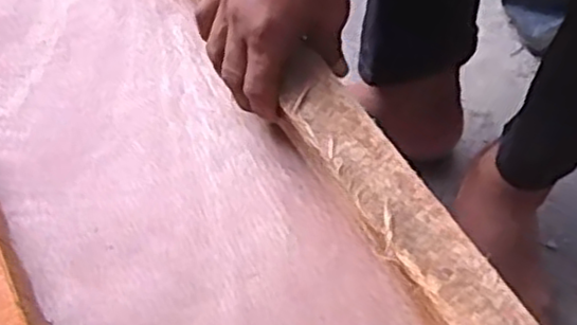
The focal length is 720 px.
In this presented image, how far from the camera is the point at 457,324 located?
0.412 m

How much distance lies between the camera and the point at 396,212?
0.446 m

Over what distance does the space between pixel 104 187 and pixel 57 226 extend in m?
0.047

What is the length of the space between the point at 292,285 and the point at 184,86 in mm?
192

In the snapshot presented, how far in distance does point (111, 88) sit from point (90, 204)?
0.107m

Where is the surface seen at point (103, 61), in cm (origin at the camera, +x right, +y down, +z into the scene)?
(-16.2, -8.8, 60.9)

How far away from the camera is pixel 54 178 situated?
559mm

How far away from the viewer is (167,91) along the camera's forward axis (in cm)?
58.4

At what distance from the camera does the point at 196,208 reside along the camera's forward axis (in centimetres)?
53.2

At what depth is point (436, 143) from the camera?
0.729 meters

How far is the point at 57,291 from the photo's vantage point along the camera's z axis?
1.669 ft

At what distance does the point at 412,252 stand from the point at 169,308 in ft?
0.568

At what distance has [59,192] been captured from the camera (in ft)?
1.809

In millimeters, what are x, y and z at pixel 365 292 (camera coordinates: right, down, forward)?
(48, 85, 483)

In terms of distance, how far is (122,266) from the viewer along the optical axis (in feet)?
1.683

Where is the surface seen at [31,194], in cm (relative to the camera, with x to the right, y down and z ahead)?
(-20.6, 2.5, 55.2)
